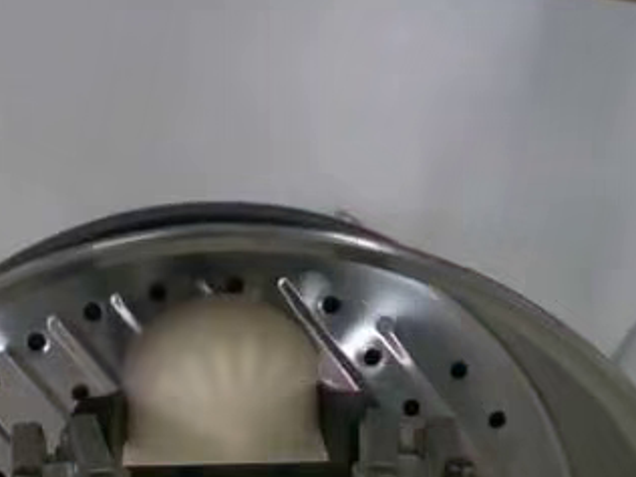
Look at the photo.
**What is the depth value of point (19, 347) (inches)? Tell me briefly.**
Point (19, 347) sits 8.8 inches from the camera.

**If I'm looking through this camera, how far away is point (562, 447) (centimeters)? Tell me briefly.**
From the lens, point (562, 447) is about 25.8 centimeters away.

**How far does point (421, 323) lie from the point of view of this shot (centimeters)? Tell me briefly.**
The distance between the lens and point (421, 323) is 24.6 centimeters.

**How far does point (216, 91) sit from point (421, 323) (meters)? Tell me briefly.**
A straight line from point (421, 323) to point (216, 91) would be 0.191 meters long.

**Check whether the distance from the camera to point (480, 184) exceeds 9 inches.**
yes

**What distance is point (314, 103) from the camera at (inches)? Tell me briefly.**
The camera is separated from point (314, 103) by 15.0 inches.

